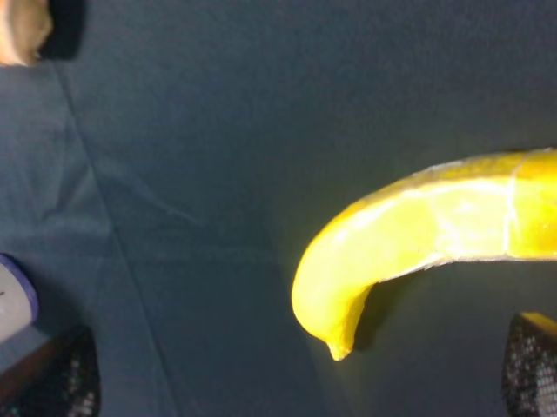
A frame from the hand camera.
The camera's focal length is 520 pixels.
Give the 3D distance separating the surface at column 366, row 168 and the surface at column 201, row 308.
about 14.5 centimeters
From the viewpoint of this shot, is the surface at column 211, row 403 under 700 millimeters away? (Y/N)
Y
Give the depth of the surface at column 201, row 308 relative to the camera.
about 32.1 centimeters
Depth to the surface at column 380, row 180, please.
about 23.4 centimeters
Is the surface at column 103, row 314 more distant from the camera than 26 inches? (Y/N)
N
